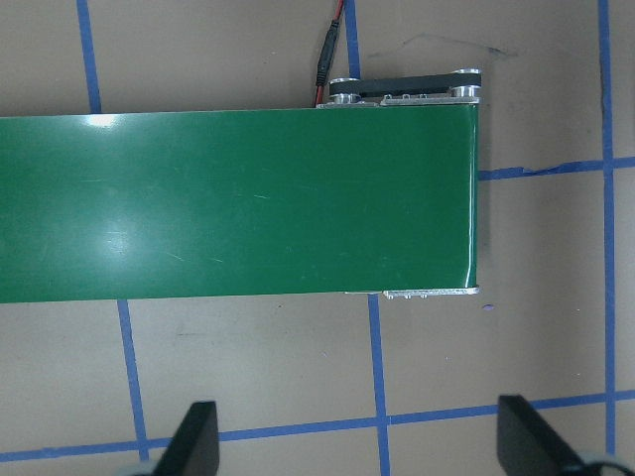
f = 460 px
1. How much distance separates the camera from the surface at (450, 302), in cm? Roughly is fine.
around 45 cm
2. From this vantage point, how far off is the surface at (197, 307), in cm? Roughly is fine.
around 45 cm
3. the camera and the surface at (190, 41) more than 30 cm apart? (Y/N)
Y
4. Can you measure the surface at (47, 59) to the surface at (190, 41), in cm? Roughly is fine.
around 13 cm
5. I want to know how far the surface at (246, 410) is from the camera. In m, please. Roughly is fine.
around 0.46 m
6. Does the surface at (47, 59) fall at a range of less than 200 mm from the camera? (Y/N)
N
